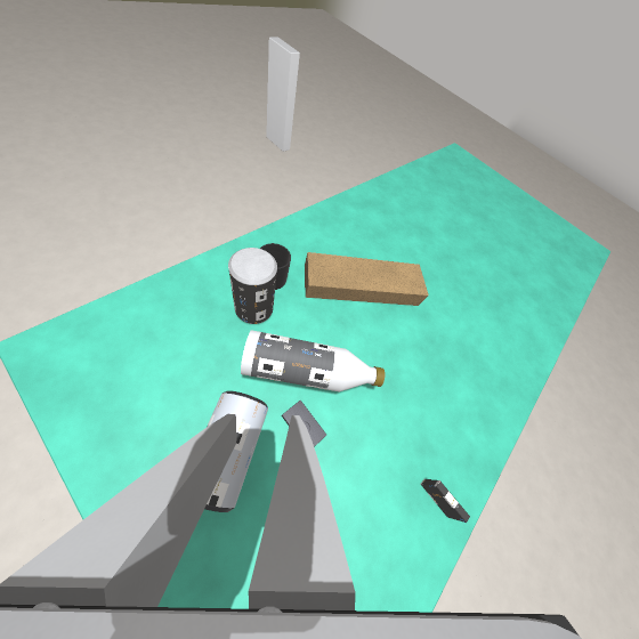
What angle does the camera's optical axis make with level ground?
59°
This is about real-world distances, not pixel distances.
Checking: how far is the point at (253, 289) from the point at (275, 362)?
0.10m
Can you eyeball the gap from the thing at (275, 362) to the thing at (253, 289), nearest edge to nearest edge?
0.03m
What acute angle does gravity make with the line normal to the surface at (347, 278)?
0°
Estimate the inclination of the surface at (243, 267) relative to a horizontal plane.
0°
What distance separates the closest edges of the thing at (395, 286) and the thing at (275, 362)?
0.11m
